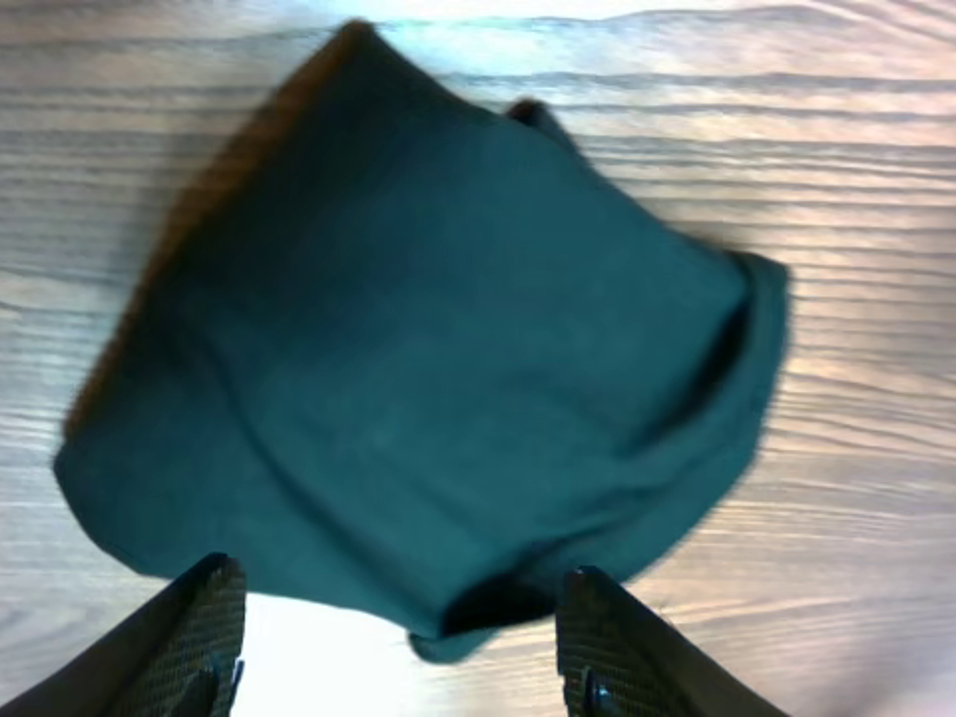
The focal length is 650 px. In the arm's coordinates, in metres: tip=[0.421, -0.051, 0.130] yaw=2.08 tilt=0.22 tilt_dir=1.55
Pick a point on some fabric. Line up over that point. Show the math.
Fabric: pixel (429, 407)
Going straight down, the gripper lands at: (327, 259)
Error right in the picture ≈ 0.033 m
Error up in the picture ≈ -0.057 m
Picture right, in the arm's axes = (cos(yaw), sin(yaw)) = (cos(2.08), sin(2.08)) = (-0.487, 0.873)
Picture up, in the arm's axes = (-sin(yaw), cos(yaw)) = (-0.873, -0.487)
Move = error right × picture right + error up × picture up = 0.033 × (-0.487, 0.873) + (-0.057) × (-0.873, -0.487) = (0.034, 0.057) m
New position = tip + move = (0.421, -0.051) + (0.034, 0.057) = (0.455, 0.006) m
Length of the move = √(0.034² + 0.057²) = 0.066 m
Lined up before the move (within 0.02 m)? 0.066 ≥ 0.02, so no
